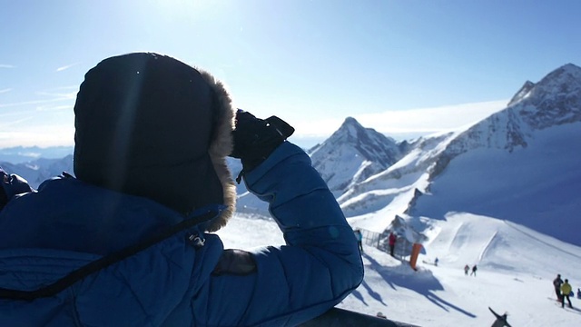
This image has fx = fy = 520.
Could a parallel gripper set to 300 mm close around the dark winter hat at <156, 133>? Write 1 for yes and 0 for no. 1
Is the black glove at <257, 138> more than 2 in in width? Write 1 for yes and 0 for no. 1
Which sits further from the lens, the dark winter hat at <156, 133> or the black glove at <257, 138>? The black glove.
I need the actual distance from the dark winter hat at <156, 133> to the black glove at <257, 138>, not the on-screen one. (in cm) The distance is about 21.0 cm.
